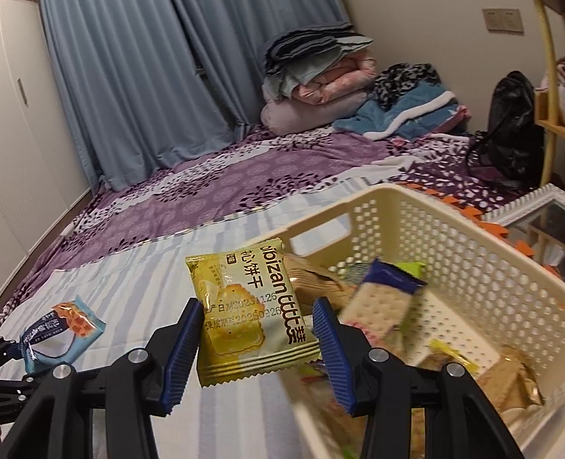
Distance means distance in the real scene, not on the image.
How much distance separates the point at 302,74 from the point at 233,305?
1.28m

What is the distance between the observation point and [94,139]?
1285 mm

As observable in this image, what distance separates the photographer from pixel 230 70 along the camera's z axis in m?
1.35

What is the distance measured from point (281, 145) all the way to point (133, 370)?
48.71 inches

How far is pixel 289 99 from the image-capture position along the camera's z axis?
1248 mm

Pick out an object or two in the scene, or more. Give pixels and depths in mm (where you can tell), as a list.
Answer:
- cream perforated basket (492, 270)
- yellow biscuit packet (248, 314): 112 mm
- blue packet (59, 331): 185 mm

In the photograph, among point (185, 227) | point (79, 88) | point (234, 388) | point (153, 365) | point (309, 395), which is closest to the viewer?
point (153, 365)

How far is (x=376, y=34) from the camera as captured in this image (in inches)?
46.97

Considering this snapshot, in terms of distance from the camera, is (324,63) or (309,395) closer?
(309,395)

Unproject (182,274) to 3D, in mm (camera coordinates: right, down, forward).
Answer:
(-176, 80, 450)

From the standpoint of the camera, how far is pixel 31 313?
0.48m

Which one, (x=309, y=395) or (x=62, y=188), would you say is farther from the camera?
(x=62, y=188)

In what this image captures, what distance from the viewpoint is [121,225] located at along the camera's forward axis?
97.0 centimetres

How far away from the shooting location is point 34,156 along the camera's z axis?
2.963 ft

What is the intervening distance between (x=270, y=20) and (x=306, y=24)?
229 mm

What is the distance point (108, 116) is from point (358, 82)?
1.40m

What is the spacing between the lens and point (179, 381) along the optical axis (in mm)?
73

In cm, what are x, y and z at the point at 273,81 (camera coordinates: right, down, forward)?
(-3.5, -75.3, 123.7)
